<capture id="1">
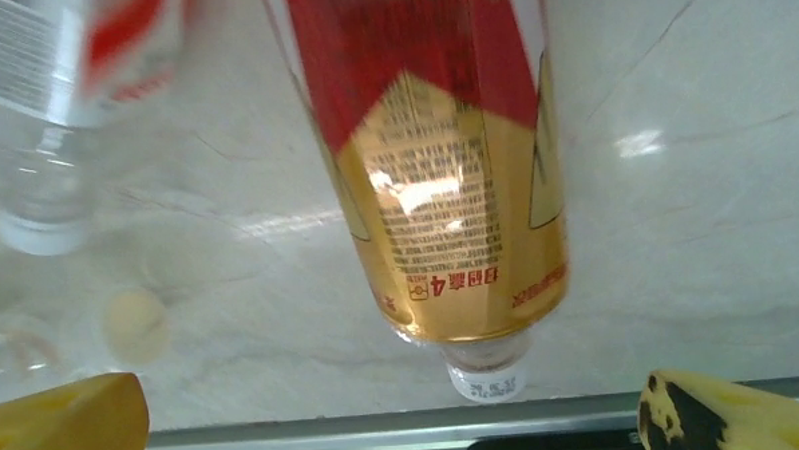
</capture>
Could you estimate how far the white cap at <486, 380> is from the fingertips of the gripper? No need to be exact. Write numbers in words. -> four inches
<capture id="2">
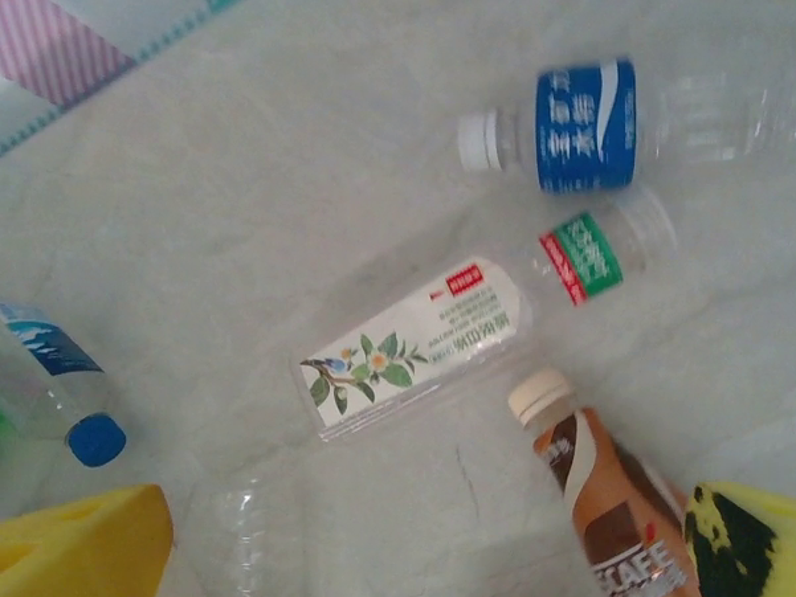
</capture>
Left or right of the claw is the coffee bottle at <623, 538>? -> right
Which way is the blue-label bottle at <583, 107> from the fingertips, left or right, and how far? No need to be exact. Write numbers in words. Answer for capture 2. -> three inches right
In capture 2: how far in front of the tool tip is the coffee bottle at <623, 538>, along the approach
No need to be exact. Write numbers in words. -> four inches
